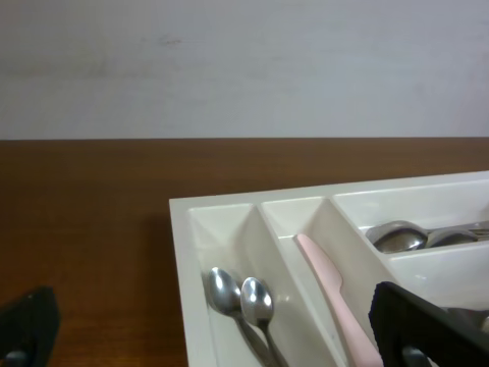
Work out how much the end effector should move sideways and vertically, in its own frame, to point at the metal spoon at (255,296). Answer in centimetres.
right: 3.3 and down: 13.6
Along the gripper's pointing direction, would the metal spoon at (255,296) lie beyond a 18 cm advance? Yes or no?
No.
